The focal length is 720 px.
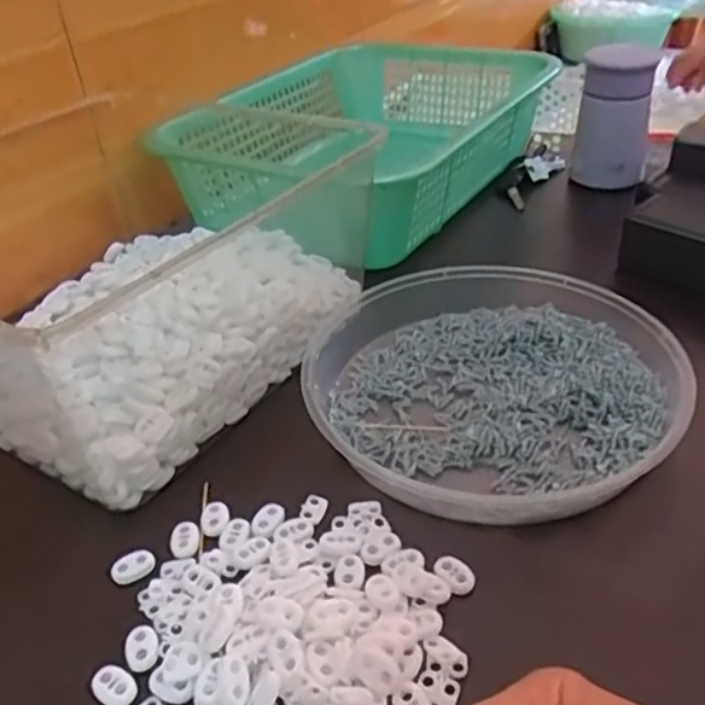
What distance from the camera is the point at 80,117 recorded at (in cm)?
64.8

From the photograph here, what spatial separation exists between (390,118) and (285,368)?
550 mm

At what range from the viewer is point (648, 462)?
0.390 m

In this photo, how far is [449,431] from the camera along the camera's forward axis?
45.2 cm

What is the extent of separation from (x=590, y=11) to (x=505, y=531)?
54.15 inches

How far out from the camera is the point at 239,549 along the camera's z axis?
1.269 ft

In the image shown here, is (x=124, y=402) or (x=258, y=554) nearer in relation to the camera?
(x=258, y=554)

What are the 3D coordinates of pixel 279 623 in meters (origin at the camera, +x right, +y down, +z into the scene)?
(-0.034, 0.125, 0.334)

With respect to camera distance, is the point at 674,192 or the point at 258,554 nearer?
the point at 258,554

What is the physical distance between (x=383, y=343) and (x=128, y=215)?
0.330 metres

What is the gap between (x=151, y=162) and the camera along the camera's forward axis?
0.709 metres

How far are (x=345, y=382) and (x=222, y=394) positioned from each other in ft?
0.301

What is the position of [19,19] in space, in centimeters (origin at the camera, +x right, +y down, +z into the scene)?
(-26.9, -26.9, 58.5)

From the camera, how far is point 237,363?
0.458 meters

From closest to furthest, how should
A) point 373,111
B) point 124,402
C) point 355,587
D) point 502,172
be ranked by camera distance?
point 355,587 < point 124,402 < point 502,172 < point 373,111

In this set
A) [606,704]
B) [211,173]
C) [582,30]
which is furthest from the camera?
[582,30]

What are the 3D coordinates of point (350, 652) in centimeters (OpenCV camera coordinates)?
(-0.1, 13.4, 32.3)

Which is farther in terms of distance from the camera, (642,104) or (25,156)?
(642,104)

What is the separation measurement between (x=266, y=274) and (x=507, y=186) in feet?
1.090

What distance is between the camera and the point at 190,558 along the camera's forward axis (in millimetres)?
388

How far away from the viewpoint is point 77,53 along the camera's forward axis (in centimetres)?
62.8

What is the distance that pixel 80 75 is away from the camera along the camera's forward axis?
0.638 m

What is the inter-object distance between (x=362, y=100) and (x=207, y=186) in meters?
0.347
